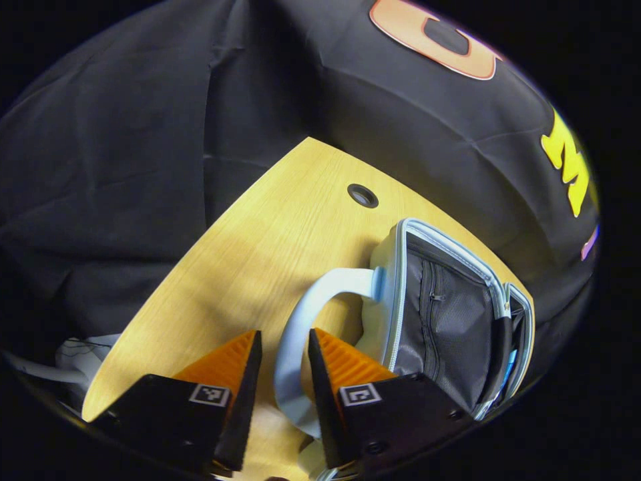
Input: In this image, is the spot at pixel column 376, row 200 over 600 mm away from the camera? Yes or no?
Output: no
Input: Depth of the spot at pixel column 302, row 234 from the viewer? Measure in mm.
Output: About 208 mm.
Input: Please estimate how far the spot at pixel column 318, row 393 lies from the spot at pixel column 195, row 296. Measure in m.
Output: It comes to 0.118 m.
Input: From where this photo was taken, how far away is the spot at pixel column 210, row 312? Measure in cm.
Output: The camera is 13.4 cm from the spot at pixel column 210, row 312.
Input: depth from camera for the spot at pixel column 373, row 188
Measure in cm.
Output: Approximately 32.7 cm.
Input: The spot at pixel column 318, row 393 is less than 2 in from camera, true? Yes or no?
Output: no
